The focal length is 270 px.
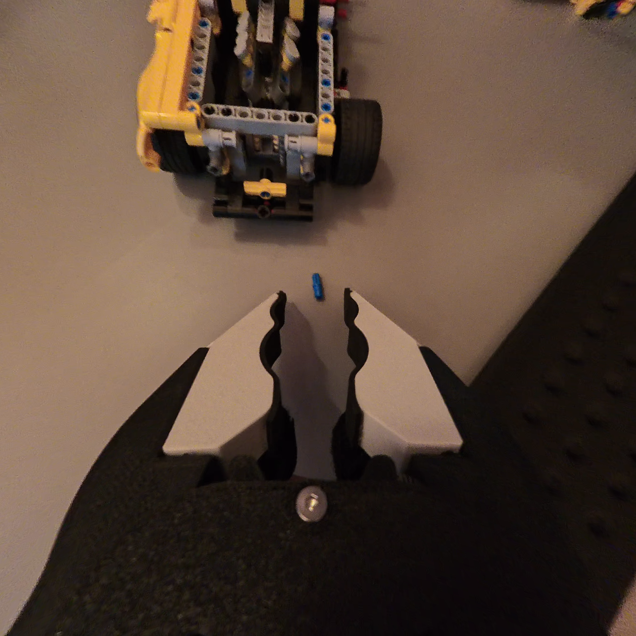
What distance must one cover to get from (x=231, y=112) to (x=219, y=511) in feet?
0.52

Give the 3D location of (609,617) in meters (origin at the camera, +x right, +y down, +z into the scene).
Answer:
(0.127, 0.130, 0.116)

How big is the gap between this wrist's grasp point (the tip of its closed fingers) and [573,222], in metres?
0.20

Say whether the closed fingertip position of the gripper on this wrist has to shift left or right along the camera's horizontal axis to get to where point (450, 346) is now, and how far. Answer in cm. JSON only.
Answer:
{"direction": "right", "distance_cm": 8.2}

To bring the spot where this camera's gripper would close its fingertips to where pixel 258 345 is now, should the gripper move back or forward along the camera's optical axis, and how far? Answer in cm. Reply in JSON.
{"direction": "back", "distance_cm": 5.9}

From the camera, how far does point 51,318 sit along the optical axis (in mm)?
149

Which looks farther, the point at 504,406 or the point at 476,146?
the point at 476,146

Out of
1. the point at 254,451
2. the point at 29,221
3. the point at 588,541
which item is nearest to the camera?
the point at 254,451

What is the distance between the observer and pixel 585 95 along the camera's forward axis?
0.22 meters

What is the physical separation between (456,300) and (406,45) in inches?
8.33

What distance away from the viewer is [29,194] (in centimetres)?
16.2

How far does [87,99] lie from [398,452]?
27.3 centimetres

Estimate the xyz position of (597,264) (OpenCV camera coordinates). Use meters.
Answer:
(0.176, -0.034, 0.169)

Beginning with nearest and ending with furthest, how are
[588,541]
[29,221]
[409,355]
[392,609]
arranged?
[392,609] < [409,355] < [588,541] < [29,221]

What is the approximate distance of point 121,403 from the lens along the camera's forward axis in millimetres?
144

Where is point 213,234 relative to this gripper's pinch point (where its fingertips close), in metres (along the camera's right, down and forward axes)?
(-0.066, -0.038, 0.015)

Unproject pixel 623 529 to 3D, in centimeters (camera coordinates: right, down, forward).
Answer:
(14.3, 9.9, 12.5)

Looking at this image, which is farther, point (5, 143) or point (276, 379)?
point (5, 143)

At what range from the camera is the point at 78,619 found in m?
0.04

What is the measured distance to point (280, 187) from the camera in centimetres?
15.1

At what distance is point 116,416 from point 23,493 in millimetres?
52

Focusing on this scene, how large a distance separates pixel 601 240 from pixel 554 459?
0.15 m

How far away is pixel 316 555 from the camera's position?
0.142 feet

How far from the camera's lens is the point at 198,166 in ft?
0.53

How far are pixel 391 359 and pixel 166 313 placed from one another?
5.20 inches

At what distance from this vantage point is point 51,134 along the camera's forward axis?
0.560 feet

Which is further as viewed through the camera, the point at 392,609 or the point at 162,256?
the point at 162,256
